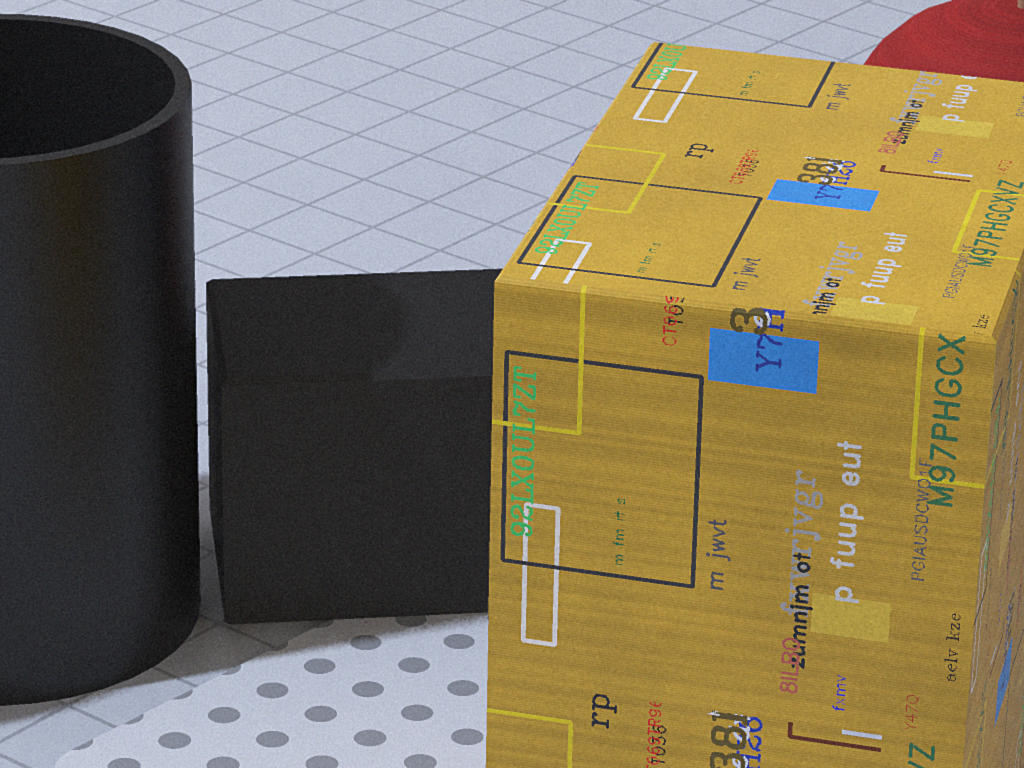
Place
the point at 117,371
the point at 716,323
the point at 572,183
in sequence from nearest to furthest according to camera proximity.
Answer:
the point at 716,323 < the point at 572,183 < the point at 117,371

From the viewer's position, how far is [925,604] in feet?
1.909

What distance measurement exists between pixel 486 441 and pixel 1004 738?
6.16 inches

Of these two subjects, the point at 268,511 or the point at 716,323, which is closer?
the point at 716,323

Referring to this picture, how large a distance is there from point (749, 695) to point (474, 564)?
0.195 meters

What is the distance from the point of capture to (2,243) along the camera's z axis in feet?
2.353

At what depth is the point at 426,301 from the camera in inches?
31.33

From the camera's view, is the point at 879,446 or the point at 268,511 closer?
the point at 879,446

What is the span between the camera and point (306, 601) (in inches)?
30.88

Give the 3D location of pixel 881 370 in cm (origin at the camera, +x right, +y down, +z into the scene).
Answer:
(5.2, -0.2, 56.8)

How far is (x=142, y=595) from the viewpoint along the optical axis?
76.3cm

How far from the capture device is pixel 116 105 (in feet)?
2.547

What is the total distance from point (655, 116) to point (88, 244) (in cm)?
13.5

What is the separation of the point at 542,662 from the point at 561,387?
1.82 inches

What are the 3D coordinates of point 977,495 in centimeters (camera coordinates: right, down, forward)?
(6.7, 1.6, 57.2)

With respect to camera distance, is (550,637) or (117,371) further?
(117,371)

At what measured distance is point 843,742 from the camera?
59.5 centimetres

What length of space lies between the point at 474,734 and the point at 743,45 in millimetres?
375

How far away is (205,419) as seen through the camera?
2.855 feet

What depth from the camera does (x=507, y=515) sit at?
0.593 m

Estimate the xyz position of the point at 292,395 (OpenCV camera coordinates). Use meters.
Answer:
(-0.042, 0.002, 0.765)

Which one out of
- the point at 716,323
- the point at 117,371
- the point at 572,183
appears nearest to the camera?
the point at 716,323

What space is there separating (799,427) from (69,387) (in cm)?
20.1
